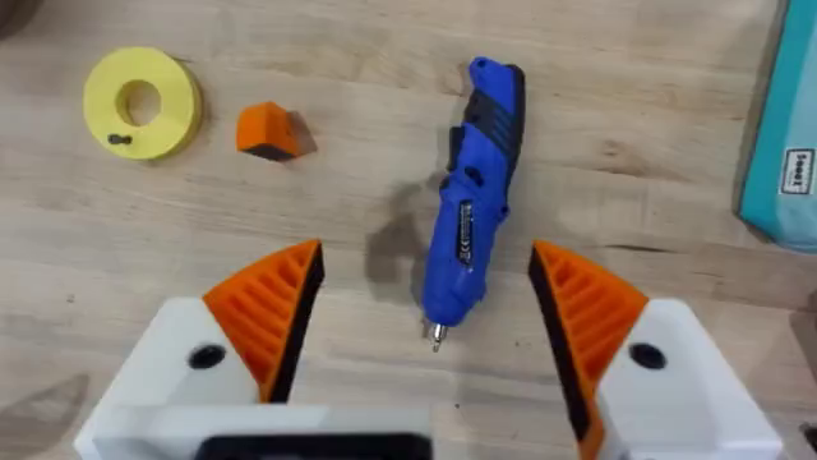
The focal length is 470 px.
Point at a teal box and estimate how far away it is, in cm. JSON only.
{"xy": [780, 128], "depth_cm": 35.7}
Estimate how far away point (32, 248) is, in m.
0.39
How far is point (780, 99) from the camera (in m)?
0.36
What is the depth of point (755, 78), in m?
0.38
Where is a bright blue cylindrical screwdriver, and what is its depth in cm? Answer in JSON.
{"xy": [472, 198], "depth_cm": 34.6}
